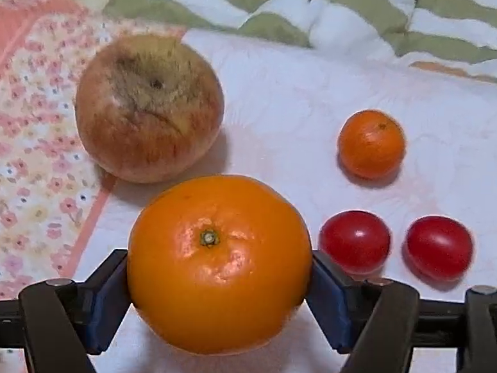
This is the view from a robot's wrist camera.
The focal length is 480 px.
Getting the small mandarin to the large blotchy apple means moving it which way on screen, right or left? -> Left
Pretend the robot grabs the small mandarin and brings it to the big orange at (219, 262). Does the gripper carry it left or right in the frame? -> Left
Is the large blotchy apple small enough across to fit between gripper fingers set to 3.4 centimetres? -> No
